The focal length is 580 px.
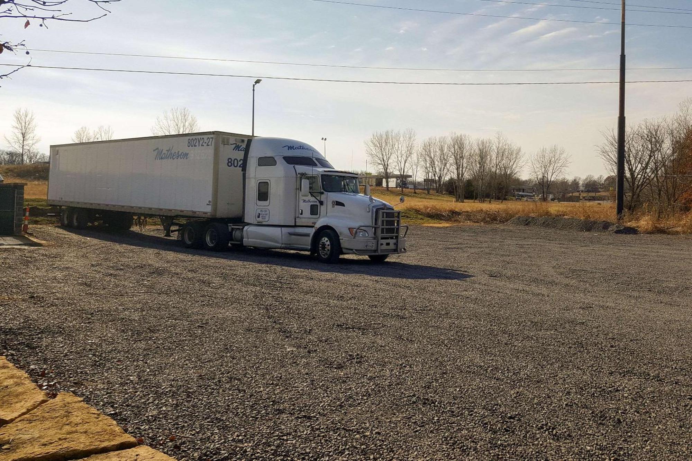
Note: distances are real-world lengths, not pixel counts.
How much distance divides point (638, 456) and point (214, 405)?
128 inches

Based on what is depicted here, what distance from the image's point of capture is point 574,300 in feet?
35.3

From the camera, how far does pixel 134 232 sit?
1066 inches

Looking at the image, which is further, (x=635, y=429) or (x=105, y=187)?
(x=105, y=187)

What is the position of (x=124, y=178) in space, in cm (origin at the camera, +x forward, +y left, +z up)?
(2289, 875, 206)

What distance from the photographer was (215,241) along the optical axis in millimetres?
19312

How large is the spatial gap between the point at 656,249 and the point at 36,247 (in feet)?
71.9

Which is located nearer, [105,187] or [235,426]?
[235,426]

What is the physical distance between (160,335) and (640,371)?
5545 millimetres

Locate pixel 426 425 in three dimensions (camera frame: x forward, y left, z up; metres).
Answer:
(4.54, -0.63, -1.53)

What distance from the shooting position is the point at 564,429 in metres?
4.50

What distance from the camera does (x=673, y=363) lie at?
6484 millimetres

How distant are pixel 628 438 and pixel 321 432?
2295mm

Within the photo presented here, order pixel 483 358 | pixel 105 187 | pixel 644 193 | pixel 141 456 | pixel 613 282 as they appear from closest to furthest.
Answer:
pixel 141 456 → pixel 483 358 → pixel 613 282 → pixel 105 187 → pixel 644 193

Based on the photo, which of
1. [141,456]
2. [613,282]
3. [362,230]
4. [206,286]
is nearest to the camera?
[141,456]

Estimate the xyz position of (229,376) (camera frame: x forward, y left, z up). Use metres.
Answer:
(5.69, 1.14, -1.43)

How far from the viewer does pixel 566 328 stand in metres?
8.23

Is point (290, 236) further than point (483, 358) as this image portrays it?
Yes

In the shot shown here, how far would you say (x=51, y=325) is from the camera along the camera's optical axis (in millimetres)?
7551

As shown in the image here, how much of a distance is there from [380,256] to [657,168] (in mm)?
25969

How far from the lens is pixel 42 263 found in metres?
14.2

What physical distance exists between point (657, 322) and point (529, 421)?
5282mm

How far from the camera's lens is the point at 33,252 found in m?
16.5
